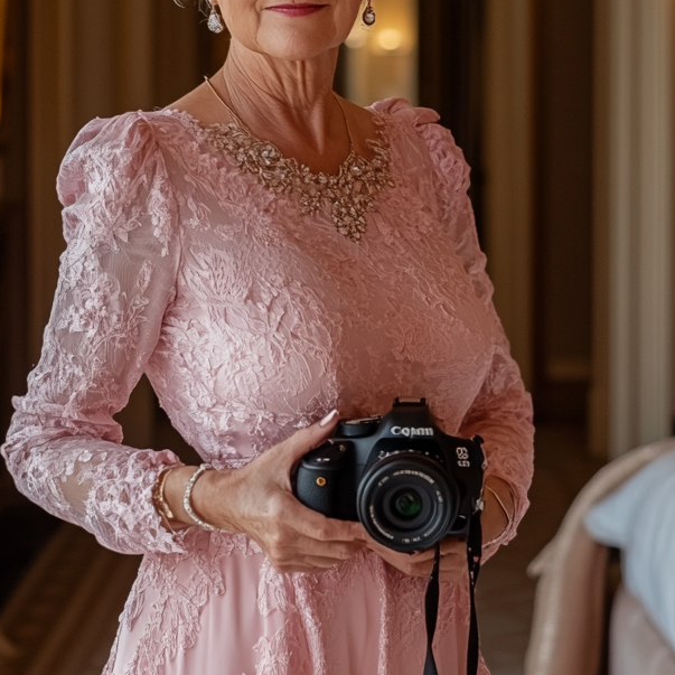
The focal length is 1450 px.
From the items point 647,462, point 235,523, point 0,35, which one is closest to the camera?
point 235,523

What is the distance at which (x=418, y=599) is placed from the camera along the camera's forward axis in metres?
1.30

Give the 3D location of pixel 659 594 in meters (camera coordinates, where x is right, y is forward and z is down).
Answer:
(0.63, 2.90, 0.50)

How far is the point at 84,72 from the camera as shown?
5.56m

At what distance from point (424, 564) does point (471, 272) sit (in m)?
0.36

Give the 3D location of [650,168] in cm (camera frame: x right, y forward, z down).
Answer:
(97, 451, -52)

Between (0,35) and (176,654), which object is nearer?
(176,654)

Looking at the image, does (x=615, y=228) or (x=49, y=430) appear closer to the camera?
(x=49, y=430)

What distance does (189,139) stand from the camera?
4.15 feet

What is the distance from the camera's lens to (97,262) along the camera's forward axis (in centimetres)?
118

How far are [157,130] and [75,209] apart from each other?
11 centimetres

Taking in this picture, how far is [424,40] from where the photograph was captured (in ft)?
28.0

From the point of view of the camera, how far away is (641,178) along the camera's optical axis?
15.0 feet

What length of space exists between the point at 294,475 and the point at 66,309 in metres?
0.24

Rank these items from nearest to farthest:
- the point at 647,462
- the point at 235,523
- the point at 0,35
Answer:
the point at 235,523, the point at 647,462, the point at 0,35

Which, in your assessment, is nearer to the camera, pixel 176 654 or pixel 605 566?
pixel 176 654

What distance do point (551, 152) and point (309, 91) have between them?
512 cm

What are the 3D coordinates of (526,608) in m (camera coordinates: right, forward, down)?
(0.53, 4.12, 0.75)

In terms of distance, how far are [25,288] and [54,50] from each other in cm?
89

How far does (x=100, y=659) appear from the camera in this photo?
12.1 ft

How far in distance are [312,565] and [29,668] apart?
270cm

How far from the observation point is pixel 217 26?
1.38 m

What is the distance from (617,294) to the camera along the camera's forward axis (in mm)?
4719
